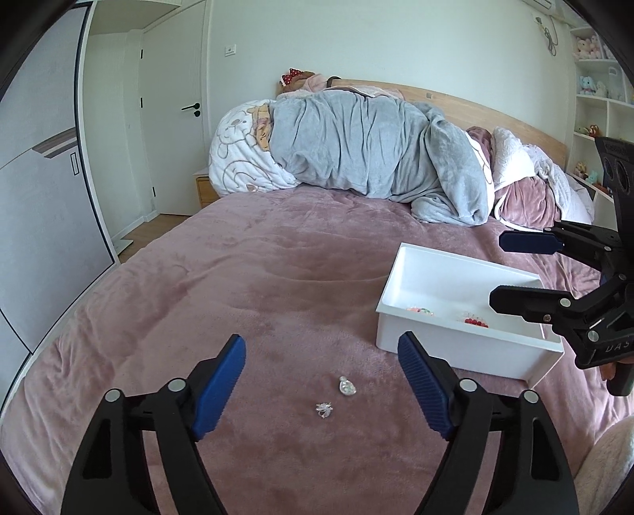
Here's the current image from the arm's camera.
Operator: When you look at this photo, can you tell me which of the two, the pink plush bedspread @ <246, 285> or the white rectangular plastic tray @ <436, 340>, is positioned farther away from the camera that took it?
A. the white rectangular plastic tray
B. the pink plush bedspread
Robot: B.
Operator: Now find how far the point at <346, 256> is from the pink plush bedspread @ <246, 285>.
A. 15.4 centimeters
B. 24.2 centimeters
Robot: B.
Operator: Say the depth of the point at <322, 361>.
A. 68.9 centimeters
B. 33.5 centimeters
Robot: B.
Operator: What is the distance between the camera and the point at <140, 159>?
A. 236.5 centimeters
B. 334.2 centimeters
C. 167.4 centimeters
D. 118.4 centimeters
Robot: C.
